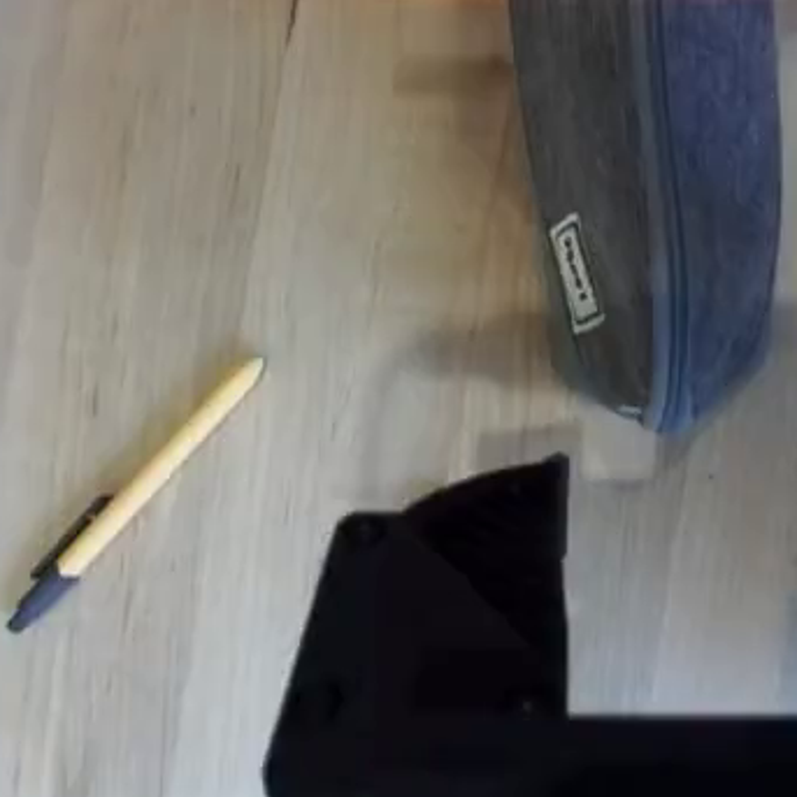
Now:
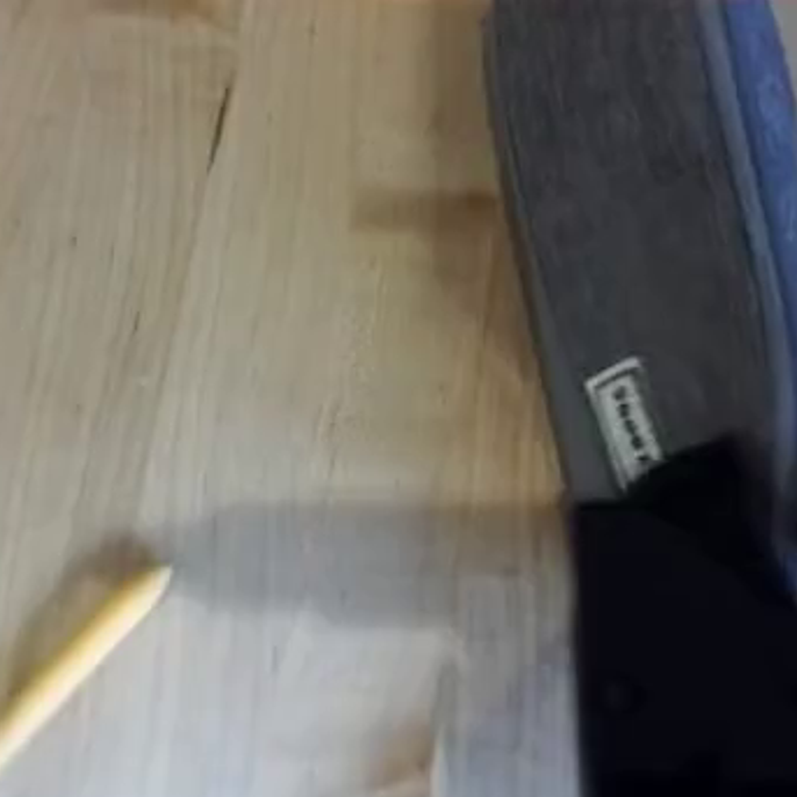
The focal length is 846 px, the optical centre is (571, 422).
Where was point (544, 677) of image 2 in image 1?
[526, 458]
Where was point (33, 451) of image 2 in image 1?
[173, 271]
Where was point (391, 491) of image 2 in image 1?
[418, 310]
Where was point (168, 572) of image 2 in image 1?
[263, 362]
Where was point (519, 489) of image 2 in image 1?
[517, 311]
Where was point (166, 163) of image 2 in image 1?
[255, 41]
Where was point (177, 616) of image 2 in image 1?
[269, 397]
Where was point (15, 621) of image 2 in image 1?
[167, 389]
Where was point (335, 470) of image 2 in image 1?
[378, 292]
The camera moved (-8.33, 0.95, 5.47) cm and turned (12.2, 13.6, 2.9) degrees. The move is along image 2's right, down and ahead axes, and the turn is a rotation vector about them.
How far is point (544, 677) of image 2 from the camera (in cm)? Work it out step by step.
Same point in image 1: (526, 458)
Lens distortion: small
With the camera's turn undone = (526, 458) rotated by (-12.2, -13.6, -2.9) degrees = (319, 657)
Shift in x = 319 - 544 = -225 px
Pixels from centre = 319 - 571 = -252 px
Depth = (focal length · move right - pixels from centre · move ahead) / shift = (846 · (-8.33) - (-252) · 5.47) / (-225) = (-7047.18 - (-1378.44)) / (-225) = -5668.74 / (-225) = 25.2 cm
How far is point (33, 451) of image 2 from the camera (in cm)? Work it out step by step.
Same point in image 1: (173, 271)
Lens distortion: small
With the camera's turn undone = (173, 271) rotated by (-12.2, -13.6, -2.9) degrees = (-105, 473)
Shift in x = -105 - 33 = -138 px
Pixels from centre = -105 - 571 = -676 px
Depth = (focal length · move right - pixels from centre · move ahead) / shift = (846 · (-8.33) - (-676) · 5.47) / (-138) = (-7047.18 - (-3697.72)) / (-138) = -3349.46 / (-138) = 24.3 cm
